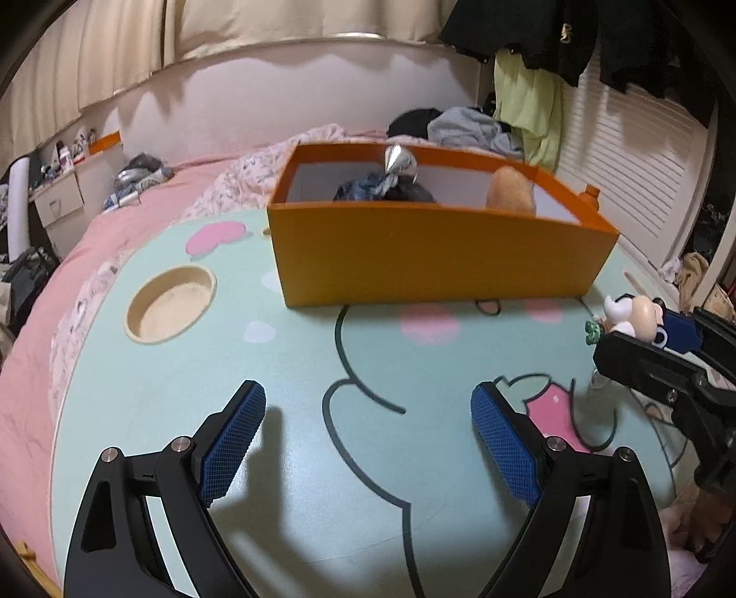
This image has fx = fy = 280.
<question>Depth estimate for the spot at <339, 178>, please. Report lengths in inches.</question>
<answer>approx. 8.8 in</answer>
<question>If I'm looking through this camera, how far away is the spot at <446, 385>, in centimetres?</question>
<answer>approx. 13.8 cm</answer>
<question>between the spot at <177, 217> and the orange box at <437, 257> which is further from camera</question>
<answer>the spot at <177, 217></answer>
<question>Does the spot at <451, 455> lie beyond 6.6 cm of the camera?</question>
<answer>yes</answer>
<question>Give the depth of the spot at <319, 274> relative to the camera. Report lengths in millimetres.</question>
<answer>approx. 153 mm</answer>
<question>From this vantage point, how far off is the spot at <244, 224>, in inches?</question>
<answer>approx. 9.5 in</answer>
